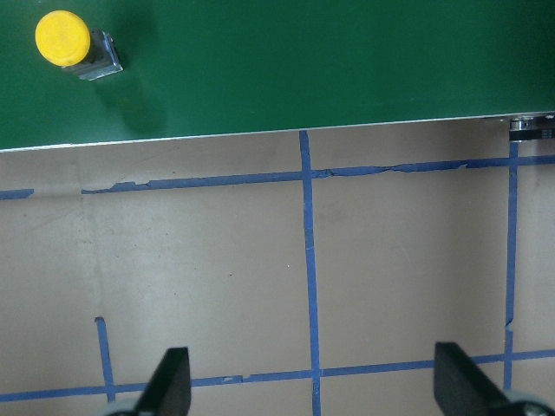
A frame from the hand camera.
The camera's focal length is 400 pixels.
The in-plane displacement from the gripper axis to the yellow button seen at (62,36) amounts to 6.9 in left and 6.7 in up.
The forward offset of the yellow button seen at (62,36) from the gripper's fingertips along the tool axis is 6.3 in.
